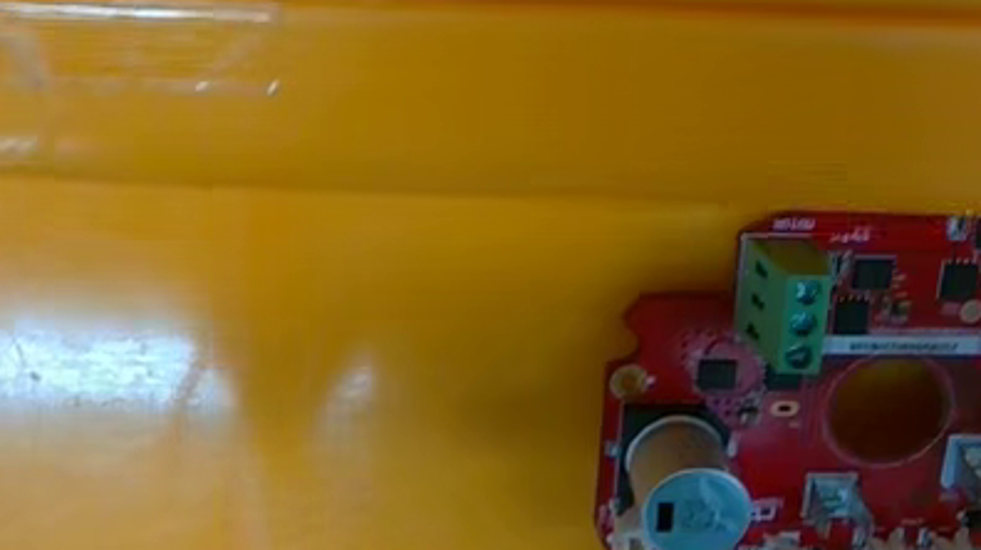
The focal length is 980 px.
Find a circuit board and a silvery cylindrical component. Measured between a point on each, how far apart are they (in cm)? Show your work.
Circuit board: pixel (893, 427), depth ≈ 15.6 cm
Silvery cylindrical component: pixel (682, 489), depth ≈ 13.9 cm
Difference across the image ≈ 3.8 cm
Depth difference = 15.6 − 13.9 = 1.7 cm
Total distance = √(difference across the image² + depth difference²) = √(3.8² + 1.7²) = 4.2 cm
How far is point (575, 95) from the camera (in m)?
0.068
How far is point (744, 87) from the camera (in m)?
0.067
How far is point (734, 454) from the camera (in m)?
0.155
